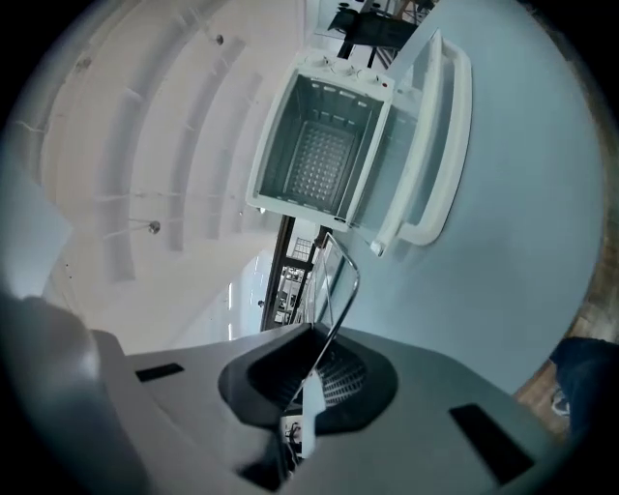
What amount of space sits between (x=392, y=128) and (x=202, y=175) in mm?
4104

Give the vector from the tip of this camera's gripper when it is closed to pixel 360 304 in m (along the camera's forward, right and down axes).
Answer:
(0.131, 0.089, 0.037)

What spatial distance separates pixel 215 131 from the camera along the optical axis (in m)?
2.515

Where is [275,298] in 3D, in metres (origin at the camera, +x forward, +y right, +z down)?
(1.040, -0.277, 0.344)

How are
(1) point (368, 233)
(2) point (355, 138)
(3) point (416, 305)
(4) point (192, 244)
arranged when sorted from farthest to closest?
(4) point (192, 244) > (2) point (355, 138) > (1) point (368, 233) > (3) point (416, 305)

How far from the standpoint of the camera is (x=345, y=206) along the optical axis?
373mm

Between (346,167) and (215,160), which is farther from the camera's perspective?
(215,160)

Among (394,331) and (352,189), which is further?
(352,189)

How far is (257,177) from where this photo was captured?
29.4cm

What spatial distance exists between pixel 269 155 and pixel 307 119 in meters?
0.311

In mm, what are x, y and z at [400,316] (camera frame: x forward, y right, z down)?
(138, 96, 71)

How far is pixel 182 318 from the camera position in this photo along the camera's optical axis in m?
1.633

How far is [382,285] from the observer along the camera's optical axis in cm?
19.2

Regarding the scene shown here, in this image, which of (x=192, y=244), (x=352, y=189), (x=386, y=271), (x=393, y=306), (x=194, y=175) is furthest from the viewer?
(x=192, y=244)

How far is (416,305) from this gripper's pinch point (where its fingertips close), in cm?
10.9

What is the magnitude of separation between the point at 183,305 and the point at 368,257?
2832mm

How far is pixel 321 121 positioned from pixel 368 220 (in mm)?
434

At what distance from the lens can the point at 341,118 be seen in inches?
14.69

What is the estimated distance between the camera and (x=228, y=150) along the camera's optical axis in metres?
3.206

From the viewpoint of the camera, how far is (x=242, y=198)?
4.504m

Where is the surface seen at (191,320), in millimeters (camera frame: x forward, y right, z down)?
(1731, -1831, 1044)

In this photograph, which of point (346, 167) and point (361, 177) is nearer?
point (361, 177)

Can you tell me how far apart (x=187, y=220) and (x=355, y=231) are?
399.1 centimetres

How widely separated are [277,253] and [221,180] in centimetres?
391.2

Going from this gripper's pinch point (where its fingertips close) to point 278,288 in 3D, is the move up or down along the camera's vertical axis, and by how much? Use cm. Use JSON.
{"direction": "down", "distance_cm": 21.1}

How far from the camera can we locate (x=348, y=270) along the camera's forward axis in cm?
33.2

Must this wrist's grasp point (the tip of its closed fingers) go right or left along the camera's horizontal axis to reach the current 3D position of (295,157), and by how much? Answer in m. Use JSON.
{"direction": "left", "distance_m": 0.057}
